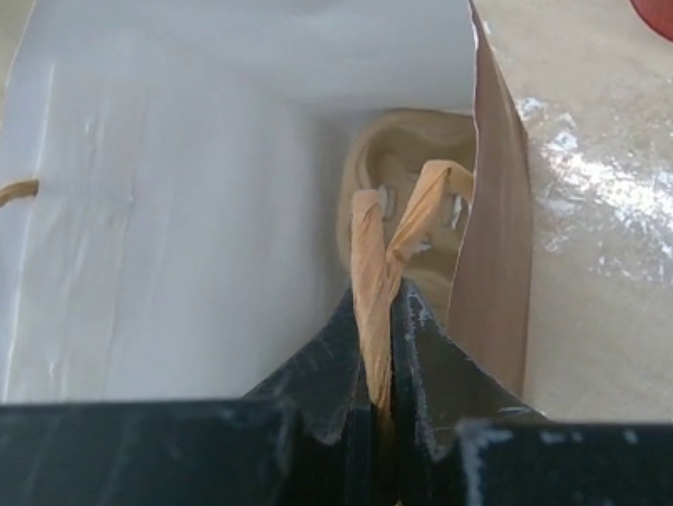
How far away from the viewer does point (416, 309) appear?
12.1 centimetres

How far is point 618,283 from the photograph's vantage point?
37.3 cm

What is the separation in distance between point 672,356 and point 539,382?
0.077 meters

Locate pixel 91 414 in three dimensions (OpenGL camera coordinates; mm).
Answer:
(-13, -8, -36)

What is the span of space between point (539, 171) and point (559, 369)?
11.9 centimetres

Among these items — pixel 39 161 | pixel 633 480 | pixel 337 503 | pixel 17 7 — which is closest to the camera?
pixel 633 480

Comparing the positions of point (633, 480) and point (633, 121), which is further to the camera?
point (633, 121)

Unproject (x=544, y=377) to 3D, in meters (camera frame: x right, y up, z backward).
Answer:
(0.124, -0.074, -0.388)

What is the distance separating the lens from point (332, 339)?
4.16 inches

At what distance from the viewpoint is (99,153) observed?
0.235 m

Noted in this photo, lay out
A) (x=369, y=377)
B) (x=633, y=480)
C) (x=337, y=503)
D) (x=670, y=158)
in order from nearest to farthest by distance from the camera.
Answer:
(x=633, y=480), (x=337, y=503), (x=369, y=377), (x=670, y=158)

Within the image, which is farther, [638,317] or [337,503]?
[638,317]

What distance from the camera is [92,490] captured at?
0.033 meters

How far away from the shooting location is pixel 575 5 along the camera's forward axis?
383 millimetres

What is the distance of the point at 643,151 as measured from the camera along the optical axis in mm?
367

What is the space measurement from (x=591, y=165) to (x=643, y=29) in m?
0.086

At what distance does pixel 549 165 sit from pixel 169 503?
0.386 meters

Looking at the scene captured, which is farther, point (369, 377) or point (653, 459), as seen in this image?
point (369, 377)

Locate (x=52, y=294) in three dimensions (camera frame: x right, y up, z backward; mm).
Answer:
(-96, -14, -233)

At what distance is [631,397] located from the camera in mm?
369

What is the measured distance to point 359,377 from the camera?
0.091m

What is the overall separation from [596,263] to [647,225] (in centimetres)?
3.6
